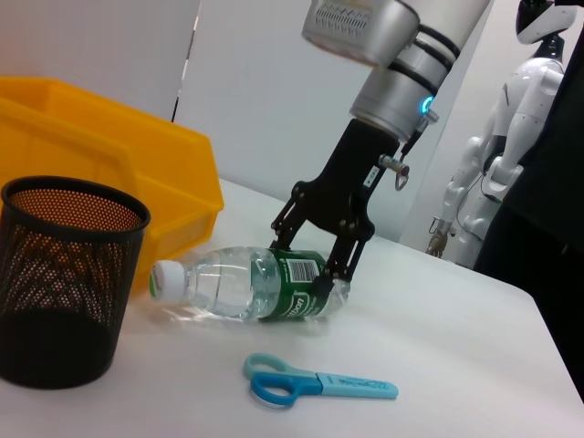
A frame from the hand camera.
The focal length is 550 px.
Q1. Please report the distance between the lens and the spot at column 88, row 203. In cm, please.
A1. 36.6 centimeters.

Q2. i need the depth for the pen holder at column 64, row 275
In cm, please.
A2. 30.6 centimeters.

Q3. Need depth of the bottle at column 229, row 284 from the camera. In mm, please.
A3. 435 millimeters.

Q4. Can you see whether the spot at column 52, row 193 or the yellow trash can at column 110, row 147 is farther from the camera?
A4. The yellow trash can at column 110, row 147.

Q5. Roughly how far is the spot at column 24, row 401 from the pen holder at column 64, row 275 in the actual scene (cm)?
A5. 7.5 centimeters.

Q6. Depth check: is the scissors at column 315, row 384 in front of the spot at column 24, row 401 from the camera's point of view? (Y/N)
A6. N.

